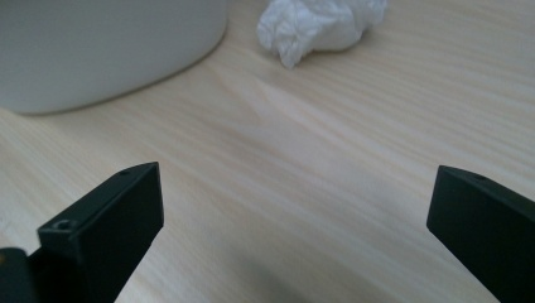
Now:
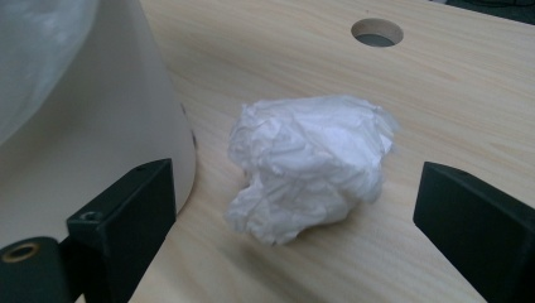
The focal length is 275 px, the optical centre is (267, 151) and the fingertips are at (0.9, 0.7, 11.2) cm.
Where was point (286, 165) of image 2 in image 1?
out of view
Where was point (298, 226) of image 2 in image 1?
[317, 25]
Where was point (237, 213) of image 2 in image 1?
[269, 19]
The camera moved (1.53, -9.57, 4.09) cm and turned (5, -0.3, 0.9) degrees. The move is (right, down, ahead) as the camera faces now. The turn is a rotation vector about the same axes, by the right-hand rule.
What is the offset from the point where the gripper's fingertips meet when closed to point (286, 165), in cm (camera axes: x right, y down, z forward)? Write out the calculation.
In image 1: out of view, so can't triangulate
Depth by eye ~ 12.3 cm
Right of the camera = (x - centre x) * depth / focal length = (286 - 267) * 12.3 / 275 = 0.8 cm
Down from the camera = (y - centre y) * depth / focal length = (165 - 151) * 12.3 / 275 = 0.6 cm
Offset = (right, down, depth) - fingertips = (0.8, 0.6, 12.3) - (0.9, 0.7, 11.2) = (-0.1, -0.1, 1.1) cm
Between the fingers? maybe
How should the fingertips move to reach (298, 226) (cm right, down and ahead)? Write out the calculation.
In image 1: (317, 25)
Lens distortion: small
With the camera's turn undone = (317, 25) rotated by (-5, 0.3, -0.9) degrees = (315, 52)
Shift in y = 52 - 226 = -174 px
Pixels from centre = 52 - 151 = -99 px
Depth = (focal length * move down - pixels from centre * move ahead) / shift = (275 * (-9.57) - (-99) * 4.09) / (-174) = (-2631.75 - (-404.91)) / (-174) = -2226.84 / (-174) = 12.8 cm
Right of the camera = (x - centre x) * depth / focal length = (298 - 267) * 12.8 / 275 = 1.4 cm
Down from the camera = (y - centre y) * depth / focal length = (226 - 151) * 12.8 / 275 = 3.5 cm
Offset = (right, down, depth) - fingertips = (1.4, 3.5, 12.8) - (0.9, 0.7, 11.2) = (0.5, 2.8, 1.6) cm
Between the fingers? no
